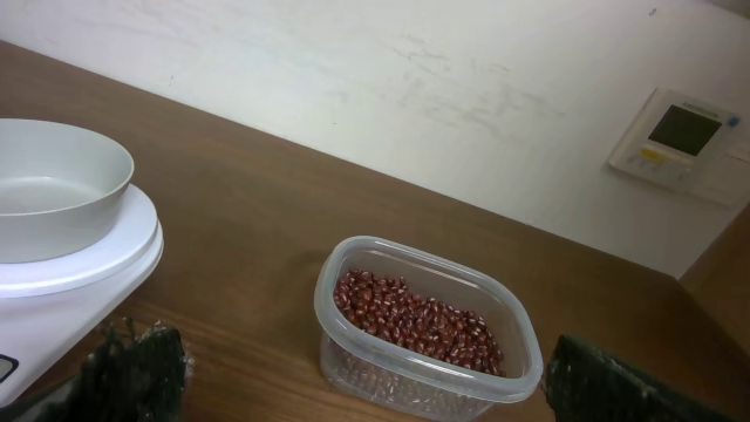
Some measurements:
- distance, fingertips to the container at column 66, row 168: 316 millimeters
- the white scale at column 61, row 292 left-right relation to gripper: left
